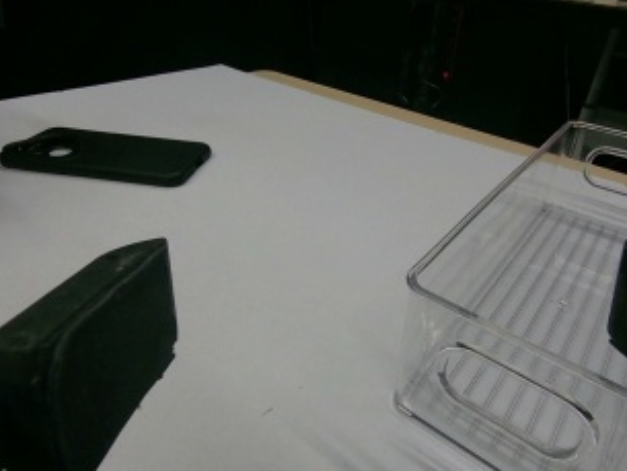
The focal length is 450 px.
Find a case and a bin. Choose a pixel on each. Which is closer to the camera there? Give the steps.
Case: pixel (105, 155), depth ≈ 38.7 cm
Bin: pixel (492, 233), depth ≈ 24.9 cm
Compare the depths: 24.9 < 38.7
Closer to the camera: bin
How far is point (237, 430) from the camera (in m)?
0.19
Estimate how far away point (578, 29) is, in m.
1.60
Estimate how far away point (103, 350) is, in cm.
6.0
